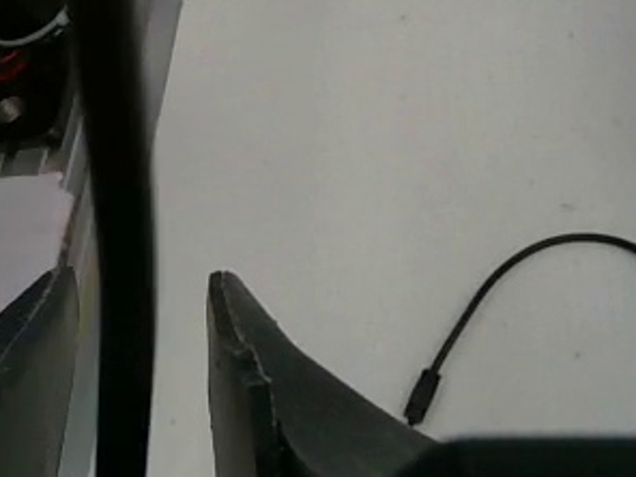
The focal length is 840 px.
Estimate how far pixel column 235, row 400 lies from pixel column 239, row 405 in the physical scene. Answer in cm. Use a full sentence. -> Taking depth into account, pixel column 239, row 405 and pixel column 235, row 400 are 0.6 cm apart.
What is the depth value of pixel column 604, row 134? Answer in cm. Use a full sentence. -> Pixel column 604, row 134 is at a depth of 39.2 cm.
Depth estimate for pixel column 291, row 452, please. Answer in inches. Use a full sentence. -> From where the picture was taken, pixel column 291, row 452 is about 2.9 in away.
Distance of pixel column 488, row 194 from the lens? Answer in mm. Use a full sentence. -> Pixel column 488, row 194 has a depth from the camera of 390 mm.
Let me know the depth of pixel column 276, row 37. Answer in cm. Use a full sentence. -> The camera sees pixel column 276, row 37 at a depth of 47.2 cm.
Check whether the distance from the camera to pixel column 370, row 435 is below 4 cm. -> No.
